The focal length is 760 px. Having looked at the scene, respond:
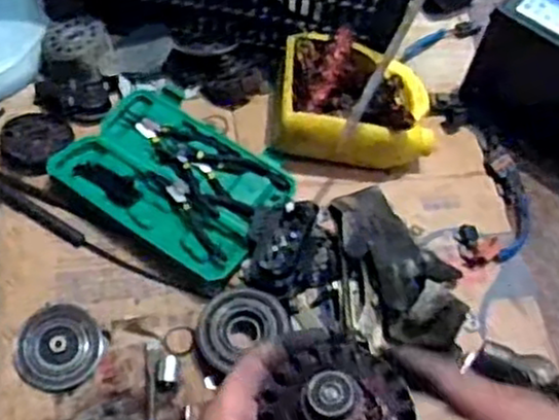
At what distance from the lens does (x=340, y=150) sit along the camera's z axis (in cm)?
102.6

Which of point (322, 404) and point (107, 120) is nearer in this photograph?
point (322, 404)

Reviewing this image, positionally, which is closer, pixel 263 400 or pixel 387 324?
pixel 263 400

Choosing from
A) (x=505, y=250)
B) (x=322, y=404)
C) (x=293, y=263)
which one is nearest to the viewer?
(x=322, y=404)

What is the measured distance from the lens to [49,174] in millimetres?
1019

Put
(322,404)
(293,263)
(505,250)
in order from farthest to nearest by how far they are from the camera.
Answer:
1. (505,250)
2. (293,263)
3. (322,404)

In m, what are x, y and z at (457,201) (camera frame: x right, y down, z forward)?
(0.261, -0.013, 1.120)

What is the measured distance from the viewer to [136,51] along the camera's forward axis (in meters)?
1.151

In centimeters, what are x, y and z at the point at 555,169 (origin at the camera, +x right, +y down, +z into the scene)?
(41.8, -6.2, 116.4)

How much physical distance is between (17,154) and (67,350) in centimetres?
28.9

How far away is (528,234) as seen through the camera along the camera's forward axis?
1118mm

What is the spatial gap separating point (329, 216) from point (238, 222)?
0.435 ft

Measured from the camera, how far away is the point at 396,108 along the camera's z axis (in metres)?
1.026

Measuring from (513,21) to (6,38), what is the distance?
757mm

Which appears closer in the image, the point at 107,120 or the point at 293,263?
the point at 293,263

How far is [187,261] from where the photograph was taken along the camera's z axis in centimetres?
97.1

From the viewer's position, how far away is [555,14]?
1025 millimetres

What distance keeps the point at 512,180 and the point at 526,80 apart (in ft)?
0.482

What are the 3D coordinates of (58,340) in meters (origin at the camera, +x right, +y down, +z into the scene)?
(-0.272, 0.160, 0.926)

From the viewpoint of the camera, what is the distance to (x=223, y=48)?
1177mm

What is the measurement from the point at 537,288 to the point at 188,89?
1.885ft

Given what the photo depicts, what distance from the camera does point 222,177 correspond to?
3.466 feet

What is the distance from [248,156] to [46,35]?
1.176ft
